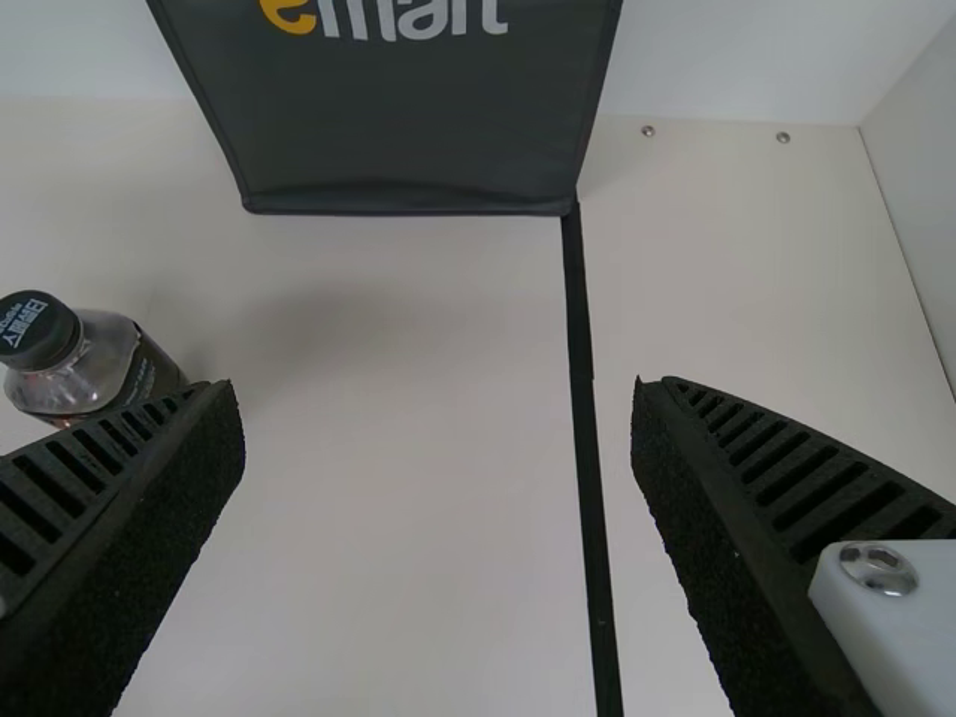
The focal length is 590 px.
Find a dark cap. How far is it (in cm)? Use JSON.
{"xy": [38, 324], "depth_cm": 29.4}
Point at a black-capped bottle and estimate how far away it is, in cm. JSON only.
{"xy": [81, 365], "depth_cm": 31.4}
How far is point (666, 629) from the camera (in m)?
0.40
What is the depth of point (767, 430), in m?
0.09
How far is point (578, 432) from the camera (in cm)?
45.1
